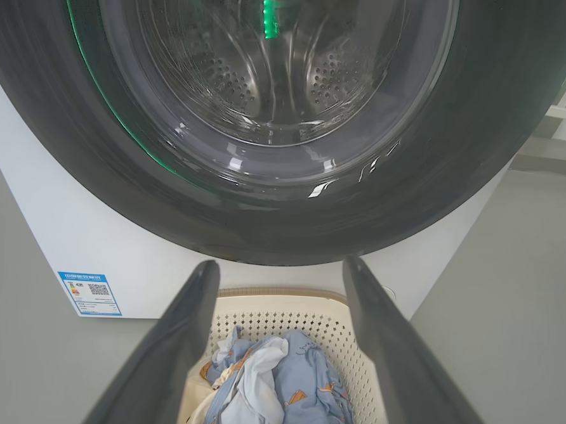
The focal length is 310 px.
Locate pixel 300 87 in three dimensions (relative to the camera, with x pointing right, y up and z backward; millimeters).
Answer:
(19, 135, -340)

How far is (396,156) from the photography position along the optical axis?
0.33 meters

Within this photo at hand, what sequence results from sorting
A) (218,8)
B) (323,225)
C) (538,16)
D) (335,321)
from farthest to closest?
(335,321) → (323,225) → (218,8) → (538,16)

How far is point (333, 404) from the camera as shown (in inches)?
15.58

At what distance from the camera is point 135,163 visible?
1.023ft

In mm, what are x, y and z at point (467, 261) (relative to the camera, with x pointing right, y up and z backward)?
(442, -119, -738)

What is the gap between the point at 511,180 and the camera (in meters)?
1.09

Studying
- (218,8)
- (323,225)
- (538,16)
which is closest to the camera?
(538,16)

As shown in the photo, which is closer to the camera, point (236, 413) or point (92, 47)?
point (92, 47)

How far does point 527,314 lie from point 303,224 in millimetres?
591

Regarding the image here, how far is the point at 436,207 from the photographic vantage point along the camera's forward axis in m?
0.34

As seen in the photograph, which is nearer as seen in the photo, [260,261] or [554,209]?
[260,261]

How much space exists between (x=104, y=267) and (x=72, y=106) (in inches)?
9.51

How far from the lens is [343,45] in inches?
12.27

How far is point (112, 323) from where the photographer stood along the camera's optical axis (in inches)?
20.55

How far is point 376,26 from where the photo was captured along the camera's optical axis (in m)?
0.29

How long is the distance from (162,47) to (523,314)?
2.590 feet

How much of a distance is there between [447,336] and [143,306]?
0.53 metres

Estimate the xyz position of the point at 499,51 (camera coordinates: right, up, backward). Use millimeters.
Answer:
(178, 133, -249)

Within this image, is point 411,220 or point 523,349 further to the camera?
point 523,349

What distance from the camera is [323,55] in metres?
0.32

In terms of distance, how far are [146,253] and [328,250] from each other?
0.24 metres

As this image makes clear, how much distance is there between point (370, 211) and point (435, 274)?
0.21 meters
